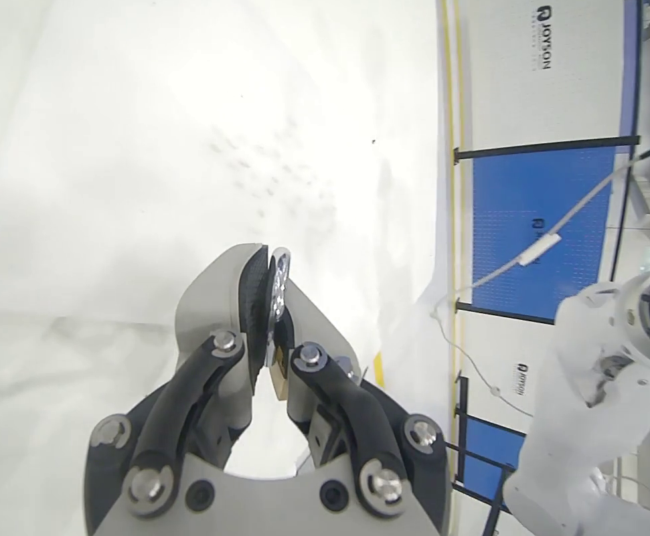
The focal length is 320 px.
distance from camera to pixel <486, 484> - 4.4 m
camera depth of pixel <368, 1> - 0.3 m
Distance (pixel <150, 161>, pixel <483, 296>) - 3.5 m
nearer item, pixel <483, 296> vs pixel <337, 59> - pixel <337, 59>
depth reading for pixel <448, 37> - 2.5 m
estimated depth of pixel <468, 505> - 5.0 m
